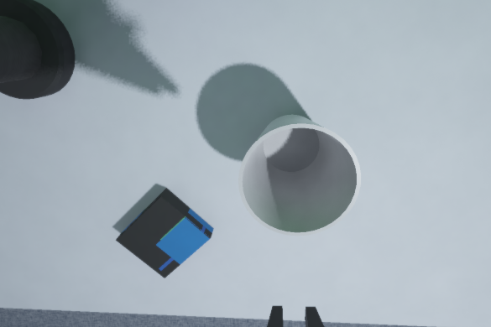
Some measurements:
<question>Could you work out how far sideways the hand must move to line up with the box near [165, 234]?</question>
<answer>I'd say 12.4 centimetres left.</answer>
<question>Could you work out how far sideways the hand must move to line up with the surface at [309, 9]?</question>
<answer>I'd say 2.1 centimetres right.</answer>
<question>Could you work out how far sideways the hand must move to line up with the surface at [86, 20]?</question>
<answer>I'd say 18.3 centimetres left.</answer>
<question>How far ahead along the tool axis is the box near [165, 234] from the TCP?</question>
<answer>18.1 centimetres in the pointing direction.</answer>
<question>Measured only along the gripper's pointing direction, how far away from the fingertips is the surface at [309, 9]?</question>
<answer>Estimated 20.2 centimetres.</answer>
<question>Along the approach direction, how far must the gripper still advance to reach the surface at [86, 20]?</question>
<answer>Roughly 20.0 centimetres ahead of the tips.</answer>
